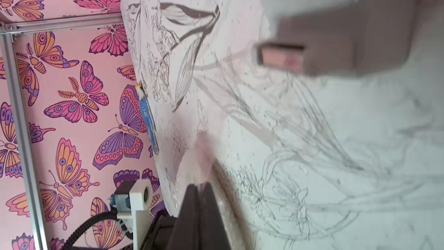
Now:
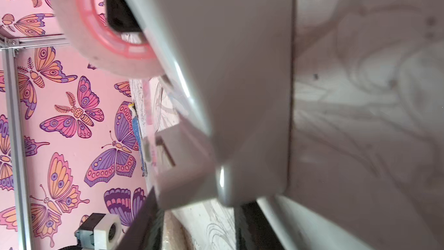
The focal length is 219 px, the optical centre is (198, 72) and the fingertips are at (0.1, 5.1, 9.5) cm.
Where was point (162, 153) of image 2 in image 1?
[276, 53]
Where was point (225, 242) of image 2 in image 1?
[295, 162]
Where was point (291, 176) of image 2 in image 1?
[415, 38]
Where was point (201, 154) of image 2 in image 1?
[336, 29]
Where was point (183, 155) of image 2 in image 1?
[313, 36]
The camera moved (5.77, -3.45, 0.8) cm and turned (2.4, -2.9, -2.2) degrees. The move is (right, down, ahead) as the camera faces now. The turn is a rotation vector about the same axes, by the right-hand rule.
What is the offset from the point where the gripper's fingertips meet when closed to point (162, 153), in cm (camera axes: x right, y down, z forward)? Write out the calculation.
Match in image 1: (276, 53)
Lens distortion: small
Without the rotation = (276, 53) rotated by (-2.4, 2.9, 2.2) degrees = (289, 65)
Disparity in x = 289 - 162 = 127 px
Pixels from centre = 289 - 198 = 91 px
Depth = (focal length * move right - pixels from centre * move ahead) / disparity = (219 * 5.77 - 91 * 0.8) / 127 = (1263.63 - 72.8) / 127 = 1190.83 / 127 = 9.4 cm
Right of the camera ~ -1.5 cm
Down from the camera ~ 3.2 cm
From the fingertips = (right, down, depth) - fingertips = (-1.5, 3.2, 9.4) - (0.1, 5.1, 9.5) = (-1.6, -1.9, -0.1) cm
Is that point where the fingertips would close? maybe
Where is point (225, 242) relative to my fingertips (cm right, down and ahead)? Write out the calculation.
Match in image 1: (295, 162)
Lens distortion: small
Without the rotation = (295, 162) rotated by (-2.4, 2.9, 2.2) degrees = (307, 179)
Disparity in x = 307 - 225 = 82 px
Pixels from centre = 307 - 198 = 109 px
Depth = (focal length * move right - pixels from centre * move ahead) / disparity = (219 * 5.77 - 109 * 0.8) / 82 = (1263.63 - 87.2) / 82 = 1176.43 / 82 = 14.3 cm
Right of the camera ~ 1.7 cm
Down from the camera ~ 10.3 cm
From the fingertips = (right, down, depth) - fingertips = (1.7, 10.3, 14.3) - (0.1, 5.1, 9.5) = (1.6, 5.2, 4.8) cm
Is that point where the fingertips would close? no
